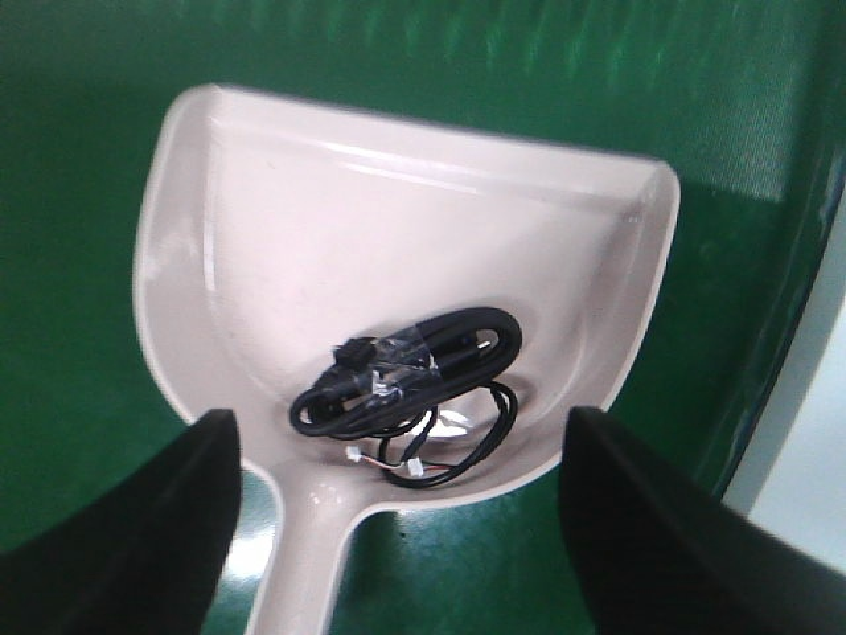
**What is the remaining forward travel for the fingers to reach the pale beige-pink plastic dustpan near [304, 225]?**
22 centimeters

**Check whether the end effector's approach axis comes within 2 centimeters of the pale beige-pink plastic dustpan near [304, 225]. (Y/N)**
N

